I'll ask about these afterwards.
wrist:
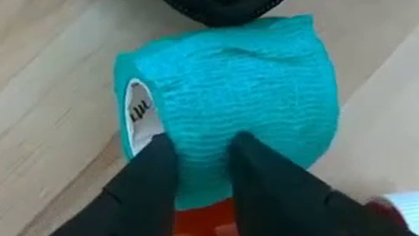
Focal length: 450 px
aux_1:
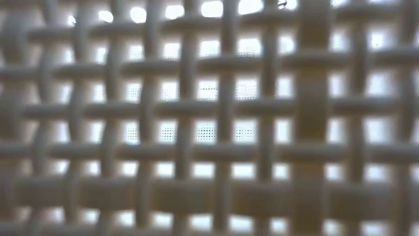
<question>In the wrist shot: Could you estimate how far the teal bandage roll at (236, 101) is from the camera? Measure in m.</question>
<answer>~0.109 meters</answer>
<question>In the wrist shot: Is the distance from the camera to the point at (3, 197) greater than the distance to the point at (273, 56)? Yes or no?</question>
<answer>yes</answer>
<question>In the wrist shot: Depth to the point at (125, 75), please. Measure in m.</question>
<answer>~0.118 meters</answer>
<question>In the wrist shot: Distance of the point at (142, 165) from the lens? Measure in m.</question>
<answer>~0.086 meters</answer>
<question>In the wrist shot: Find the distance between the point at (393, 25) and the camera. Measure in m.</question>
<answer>~0.170 meters</answer>
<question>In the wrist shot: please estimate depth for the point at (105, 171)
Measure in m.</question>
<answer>~0.151 meters</answer>
